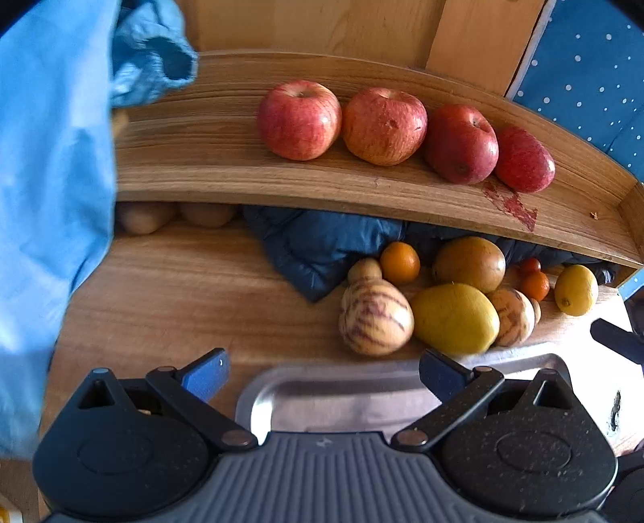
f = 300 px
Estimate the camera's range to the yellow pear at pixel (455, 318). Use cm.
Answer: 19.4 cm
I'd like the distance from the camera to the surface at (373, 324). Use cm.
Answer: 18.4 cm
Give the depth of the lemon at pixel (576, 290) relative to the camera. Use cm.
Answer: 22.8 cm
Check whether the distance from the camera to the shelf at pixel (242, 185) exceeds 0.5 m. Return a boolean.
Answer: false
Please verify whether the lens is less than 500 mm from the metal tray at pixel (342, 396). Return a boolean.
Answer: true
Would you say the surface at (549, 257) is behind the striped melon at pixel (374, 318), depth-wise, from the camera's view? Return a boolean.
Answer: true
